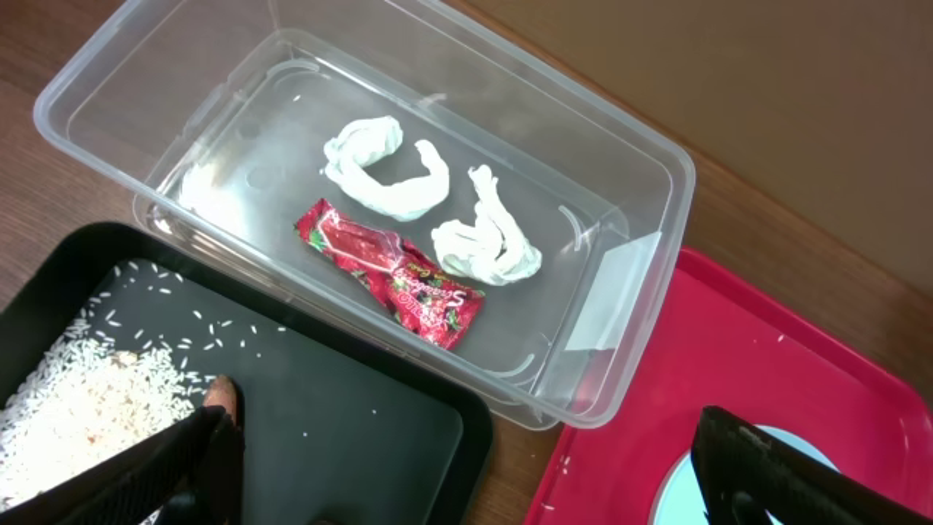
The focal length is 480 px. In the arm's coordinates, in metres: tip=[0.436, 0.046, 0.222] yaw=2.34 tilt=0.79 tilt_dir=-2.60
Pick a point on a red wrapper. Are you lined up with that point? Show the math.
Red wrapper: pixel (429, 301)
Where the gripper would land if lowered straight down: (385, 419)
Gap right in the picture ≈ 0.023 m
Gap up in the picture ≈ 0.077 m
Picture right, in the arm's axes = (cos(yaw), sin(yaw)) = (cos(2.34), sin(2.34)) = (-0.696, 0.718)
Picture up, in the arm's axes = (-sin(yaw), cos(yaw)) = (-0.718, -0.696)
Move = gap right * picture right + gap up * picture up = 0.023 * (-0.696, 0.718) + 0.077 * (-0.718, -0.696) = (-0.071, -0.037) m
Goal = tip + move = (0.436, 0.046) + (-0.071, -0.037) = (0.365, 0.009) m
Length of the move = sqrt((-0.071)^2 + (-0.037)^2) = 0.080 m
Lined up (within 0.02 m)? 0.080 >= 0.02, so no
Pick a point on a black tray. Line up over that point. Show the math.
Black tray: pixel (371, 432)
Where the gripper would land if lowered straight down: (385, 419)
Gap right in the picture ≈ -0.008 m
Gap up in the picture ≈ -0.007 m
Picture right, in the arm's axes = (cos(yaw), sin(yaw)) = (cos(2.34), sin(2.34)) = (-0.696, 0.718)
Picture up, in the arm's axes = (-sin(yaw), cos(yaw)) = (-0.718, -0.696)
Move = gap right * picture right + gap up * picture up = -0.008 * (-0.696, 0.718) + (-0.007) * (-0.718, -0.696) = (0.011, -0.001) m
Goal = tip + move = (0.436, 0.046) + (0.011, -0.001) = (0.447, 0.045) m
Length of the move = sqrt(0.011^2 + (-0.001)^2) = 0.011 m
Lined up to begin with (within 0.02 m)? 0.011 < 0.02, so yes
